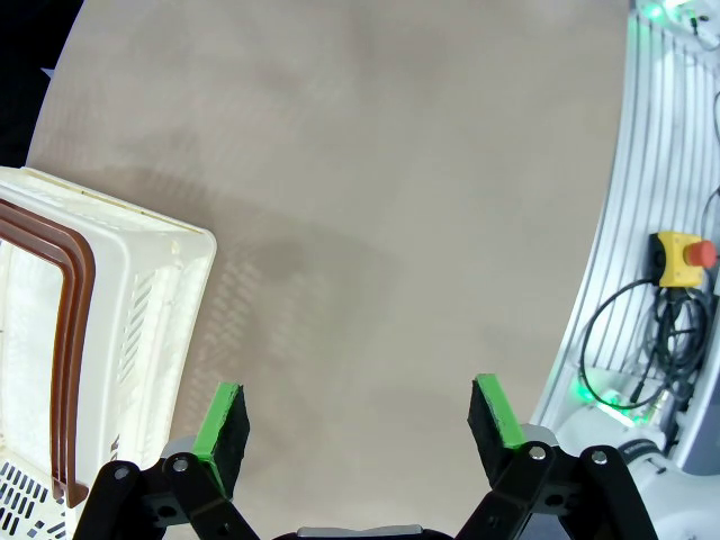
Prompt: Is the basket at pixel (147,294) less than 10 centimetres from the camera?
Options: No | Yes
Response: No

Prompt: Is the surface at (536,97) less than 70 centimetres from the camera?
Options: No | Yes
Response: Yes

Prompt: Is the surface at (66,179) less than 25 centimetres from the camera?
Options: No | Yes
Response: No

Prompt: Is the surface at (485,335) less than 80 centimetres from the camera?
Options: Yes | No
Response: Yes

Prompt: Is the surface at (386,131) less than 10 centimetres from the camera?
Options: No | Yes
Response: No

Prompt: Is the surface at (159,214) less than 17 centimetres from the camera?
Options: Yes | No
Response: No

